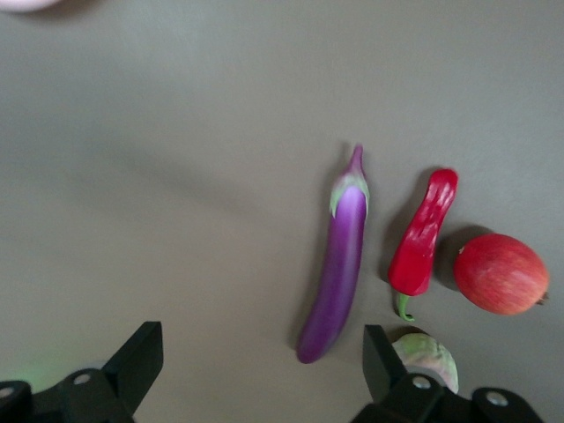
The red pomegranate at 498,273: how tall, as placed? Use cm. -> ~6.7 centimeters.
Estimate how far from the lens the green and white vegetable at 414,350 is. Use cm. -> ~36.6 centimeters.
